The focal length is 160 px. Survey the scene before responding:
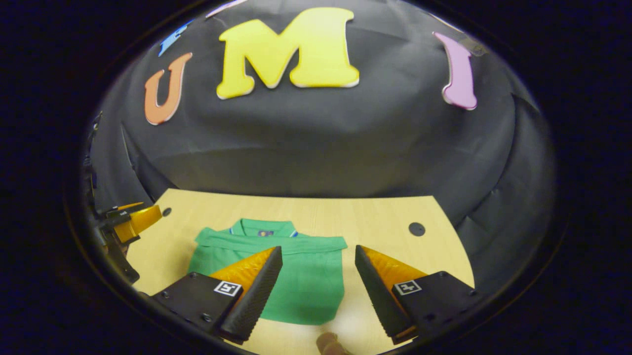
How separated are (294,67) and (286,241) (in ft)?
1.466

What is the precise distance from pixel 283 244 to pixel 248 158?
0.894 ft

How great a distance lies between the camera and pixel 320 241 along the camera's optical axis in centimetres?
35.2

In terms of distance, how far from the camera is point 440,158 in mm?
370

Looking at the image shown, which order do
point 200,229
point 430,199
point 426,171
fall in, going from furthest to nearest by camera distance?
point 430,199, point 426,171, point 200,229

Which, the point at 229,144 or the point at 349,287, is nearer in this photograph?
the point at 349,287

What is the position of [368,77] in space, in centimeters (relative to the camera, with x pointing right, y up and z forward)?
(10.8, 24.9, 25.3)

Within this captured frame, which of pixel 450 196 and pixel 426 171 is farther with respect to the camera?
pixel 450 196

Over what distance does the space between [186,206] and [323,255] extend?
1.699 feet

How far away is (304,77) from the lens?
0.264 metres

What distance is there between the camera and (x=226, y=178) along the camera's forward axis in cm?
45.1

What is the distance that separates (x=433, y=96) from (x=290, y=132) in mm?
374

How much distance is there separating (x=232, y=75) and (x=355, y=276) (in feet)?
1.904

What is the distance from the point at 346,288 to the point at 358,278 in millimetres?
35

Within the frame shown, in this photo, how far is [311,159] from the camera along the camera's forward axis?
40.3 centimetres

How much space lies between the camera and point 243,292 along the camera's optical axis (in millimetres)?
64

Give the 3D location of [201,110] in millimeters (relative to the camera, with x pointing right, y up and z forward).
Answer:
(-313, 218, 300)

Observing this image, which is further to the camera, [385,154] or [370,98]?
[385,154]

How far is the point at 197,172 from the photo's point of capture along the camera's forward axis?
17.07 inches

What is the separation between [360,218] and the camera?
41.7 cm

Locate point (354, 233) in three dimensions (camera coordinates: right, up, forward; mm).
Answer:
(96, -151, 373)

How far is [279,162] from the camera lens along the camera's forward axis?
1.347 feet

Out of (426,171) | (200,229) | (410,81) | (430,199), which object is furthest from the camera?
(430,199)
